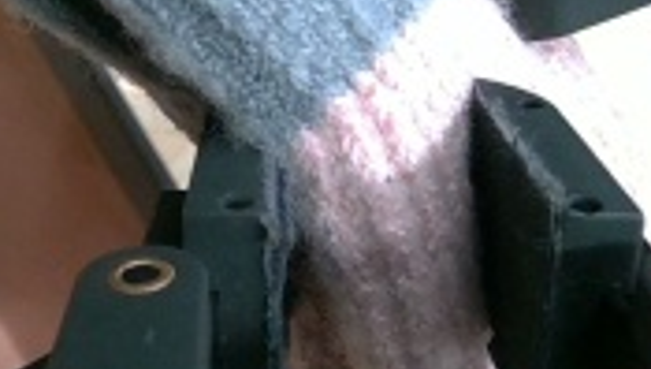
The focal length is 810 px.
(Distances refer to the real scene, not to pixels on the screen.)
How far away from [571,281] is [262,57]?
0.039 m

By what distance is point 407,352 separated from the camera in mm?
95

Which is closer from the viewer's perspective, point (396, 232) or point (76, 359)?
point (76, 359)

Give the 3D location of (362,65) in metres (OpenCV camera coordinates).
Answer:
(0.004, -0.014, 0.093)

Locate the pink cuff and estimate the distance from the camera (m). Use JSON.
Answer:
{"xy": [392, 322], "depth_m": 0.094}

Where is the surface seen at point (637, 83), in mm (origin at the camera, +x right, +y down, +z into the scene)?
(203, -66, 527)

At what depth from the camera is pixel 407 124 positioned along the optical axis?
9.5cm

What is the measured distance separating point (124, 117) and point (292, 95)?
89 mm

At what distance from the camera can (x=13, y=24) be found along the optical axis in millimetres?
174

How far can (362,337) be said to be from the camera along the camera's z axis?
94 mm

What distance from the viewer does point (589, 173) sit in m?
0.081

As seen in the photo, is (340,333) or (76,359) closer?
(76,359)

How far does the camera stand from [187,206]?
8.0 cm

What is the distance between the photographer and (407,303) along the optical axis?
9.5cm

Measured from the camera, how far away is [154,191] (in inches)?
6.66

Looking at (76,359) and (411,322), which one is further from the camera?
(411,322)

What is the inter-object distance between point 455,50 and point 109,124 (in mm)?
91
